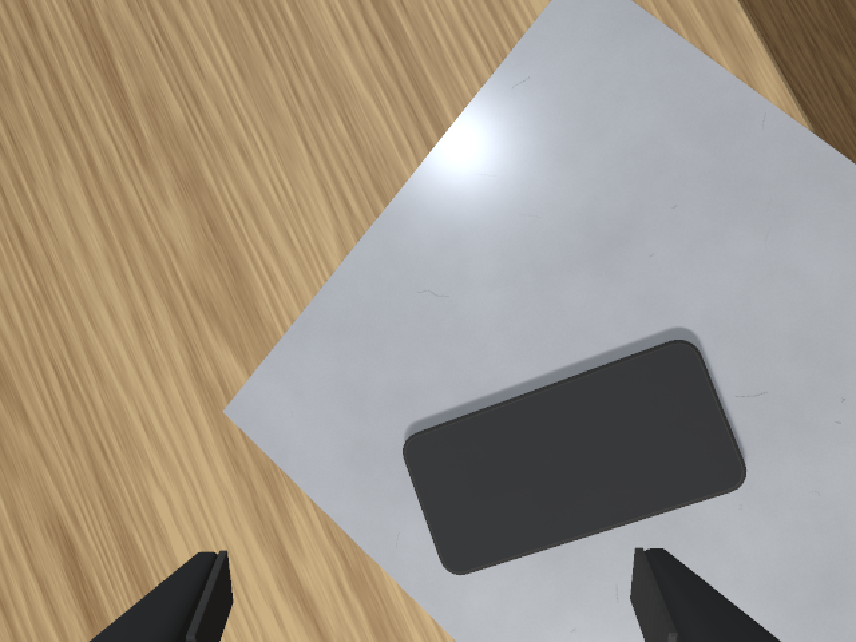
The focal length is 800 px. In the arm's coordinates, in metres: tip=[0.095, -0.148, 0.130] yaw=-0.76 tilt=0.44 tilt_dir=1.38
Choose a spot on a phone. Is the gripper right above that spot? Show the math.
Phone: pixel (574, 459)
Where the gripper would land: (548, 431)
Offset right in the image ≈ 0.011 m
Offset up in the image ≈ -0.012 m
Image right, in the arm's axes = (cos(yaw), sin(yaw)) = (cos(-0.76), sin(-0.76)) = (0.725, -0.689)
Image up, in the arm's axes = (-sin(yaw), cos(yaw)) = (0.689, 0.725)
Move = offset right × image right + offset up × image up = 0.011 × (0.725, -0.689) + (-0.012) × (0.689, 0.725) = (0.000, -0.016) m
New position = tip + move = (0.095, -0.148) + (0.000, -0.016) = (0.095, -0.164) m
Distance to move = √(0.000² + (-0.016)²) = 0.016 m
Lined up (within 0.02 m)? 0.016 < 0.02, so yes
